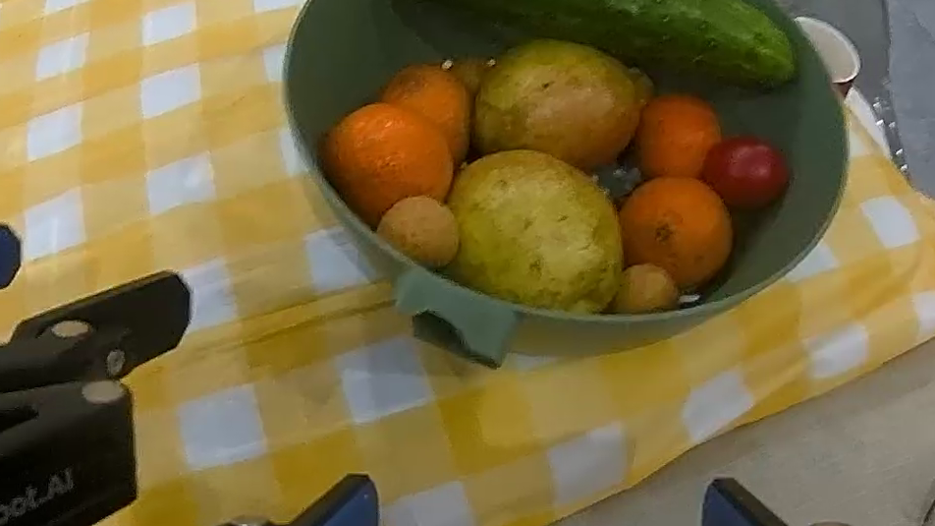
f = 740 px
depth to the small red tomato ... 0.273 m.
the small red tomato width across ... 0.031 m.
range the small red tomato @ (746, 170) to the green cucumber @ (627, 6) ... 0.077 m.
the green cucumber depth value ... 0.251 m.
